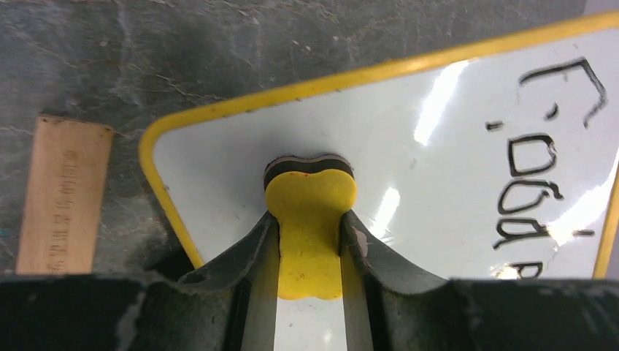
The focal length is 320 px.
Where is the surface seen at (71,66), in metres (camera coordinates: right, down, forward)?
(-0.103, -0.046, 0.131)

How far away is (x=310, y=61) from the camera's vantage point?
0.21 metres

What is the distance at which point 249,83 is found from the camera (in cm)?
18.6

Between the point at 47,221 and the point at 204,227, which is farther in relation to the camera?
the point at 204,227

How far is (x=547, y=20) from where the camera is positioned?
48.3cm

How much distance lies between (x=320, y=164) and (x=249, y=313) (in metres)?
0.07

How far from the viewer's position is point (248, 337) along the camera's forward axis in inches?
2.48

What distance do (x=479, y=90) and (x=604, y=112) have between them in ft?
0.17

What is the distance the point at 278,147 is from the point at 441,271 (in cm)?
11.1

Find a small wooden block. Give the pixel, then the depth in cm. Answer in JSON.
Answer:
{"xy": [64, 194], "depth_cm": 12.7}

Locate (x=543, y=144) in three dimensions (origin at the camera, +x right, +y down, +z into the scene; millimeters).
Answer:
(99, -14, 135)

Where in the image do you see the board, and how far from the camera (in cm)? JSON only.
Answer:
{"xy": [438, 139], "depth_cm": 13.5}

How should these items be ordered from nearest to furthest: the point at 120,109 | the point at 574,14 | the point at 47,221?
the point at 47,221
the point at 120,109
the point at 574,14

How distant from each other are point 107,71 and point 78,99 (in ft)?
0.06

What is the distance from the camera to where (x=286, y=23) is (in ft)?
0.63

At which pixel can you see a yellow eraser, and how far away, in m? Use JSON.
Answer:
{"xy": [310, 219], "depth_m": 0.131}

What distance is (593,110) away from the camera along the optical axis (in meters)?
0.13

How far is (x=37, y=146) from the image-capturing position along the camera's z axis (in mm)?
120

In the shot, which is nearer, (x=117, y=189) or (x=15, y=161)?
(x=15, y=161)

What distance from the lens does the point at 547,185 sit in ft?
0.47
